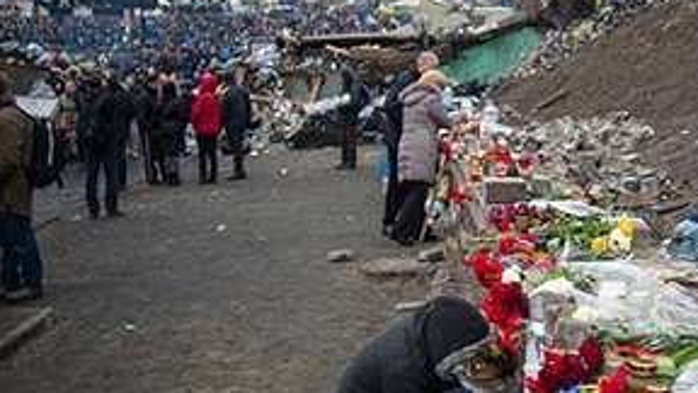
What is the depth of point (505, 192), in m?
8.492
